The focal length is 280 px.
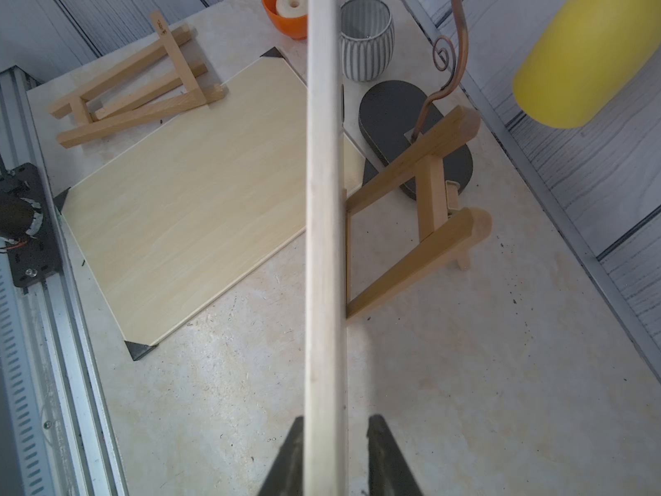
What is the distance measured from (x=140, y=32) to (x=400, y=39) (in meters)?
0.518

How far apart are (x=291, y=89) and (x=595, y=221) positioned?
0.507 m

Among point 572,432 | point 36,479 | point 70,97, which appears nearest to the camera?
point 572,432

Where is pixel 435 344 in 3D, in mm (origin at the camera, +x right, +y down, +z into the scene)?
(147, 126, 375)

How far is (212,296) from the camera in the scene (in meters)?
0.425

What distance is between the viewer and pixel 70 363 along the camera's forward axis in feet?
1.380

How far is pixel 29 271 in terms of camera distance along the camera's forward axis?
44.4 centimetres

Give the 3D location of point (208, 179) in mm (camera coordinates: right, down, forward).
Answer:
(-204, -106, 479)

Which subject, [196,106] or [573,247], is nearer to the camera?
[573,247]

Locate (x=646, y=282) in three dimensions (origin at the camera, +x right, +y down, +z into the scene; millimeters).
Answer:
(396, 39, 330)

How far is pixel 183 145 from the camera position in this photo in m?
0.502

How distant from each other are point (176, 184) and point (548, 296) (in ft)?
1.969

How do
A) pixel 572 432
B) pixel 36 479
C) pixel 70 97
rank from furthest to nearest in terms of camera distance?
1. pixel 70 97
2. pixel 36 479
3. pixel 572 432

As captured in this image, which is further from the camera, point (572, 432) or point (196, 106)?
point (196, 106)

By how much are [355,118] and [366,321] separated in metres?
0.316

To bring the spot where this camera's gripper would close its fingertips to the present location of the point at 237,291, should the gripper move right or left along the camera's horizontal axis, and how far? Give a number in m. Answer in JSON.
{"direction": "left", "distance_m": 0.144}

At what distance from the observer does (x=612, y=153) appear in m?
0.324

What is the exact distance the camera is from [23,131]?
52.5 cm

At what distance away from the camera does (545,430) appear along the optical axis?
1.102 feet

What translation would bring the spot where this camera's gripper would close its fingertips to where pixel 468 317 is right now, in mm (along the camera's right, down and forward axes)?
(191, 36, 288)

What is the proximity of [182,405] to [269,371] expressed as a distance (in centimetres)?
13.2

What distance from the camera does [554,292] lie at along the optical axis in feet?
1.246

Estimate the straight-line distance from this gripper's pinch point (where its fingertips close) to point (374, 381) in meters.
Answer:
0.306

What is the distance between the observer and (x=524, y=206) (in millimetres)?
413

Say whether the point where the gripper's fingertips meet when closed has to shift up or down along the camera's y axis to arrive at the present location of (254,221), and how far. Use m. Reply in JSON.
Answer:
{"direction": "up", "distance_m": 0.093}

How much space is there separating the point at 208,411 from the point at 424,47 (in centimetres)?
65.4

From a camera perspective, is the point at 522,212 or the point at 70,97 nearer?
the point at 522,212
